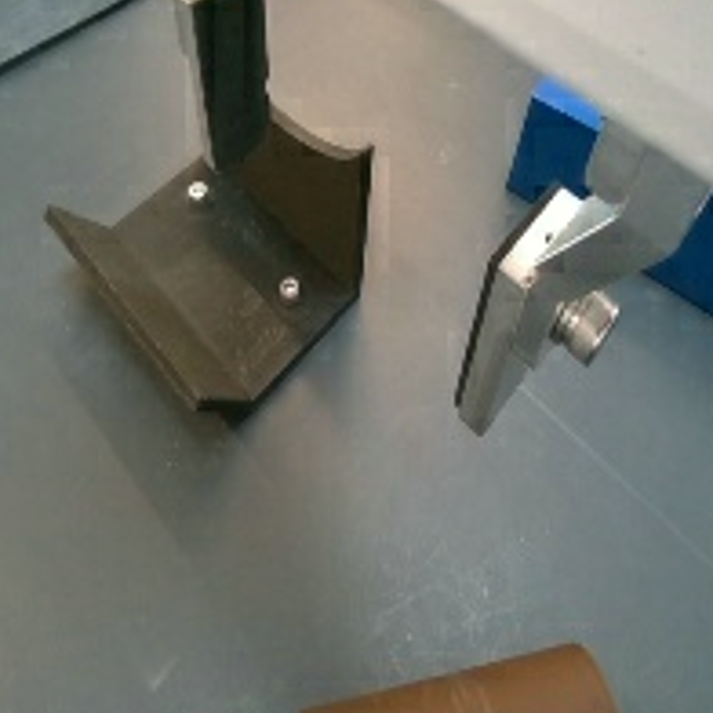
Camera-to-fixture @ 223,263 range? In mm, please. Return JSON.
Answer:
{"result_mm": 299}
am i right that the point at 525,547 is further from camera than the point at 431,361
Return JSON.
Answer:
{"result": false}
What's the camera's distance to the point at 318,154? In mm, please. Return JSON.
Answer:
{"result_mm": 263}
